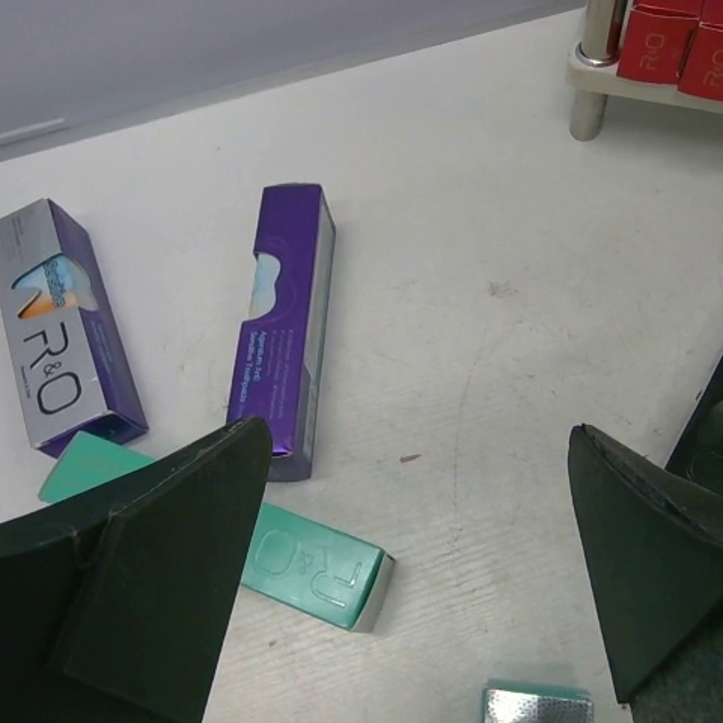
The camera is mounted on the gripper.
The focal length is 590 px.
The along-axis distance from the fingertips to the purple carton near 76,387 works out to 12 cm.
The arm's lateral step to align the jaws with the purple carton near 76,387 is 21 cm to the left.
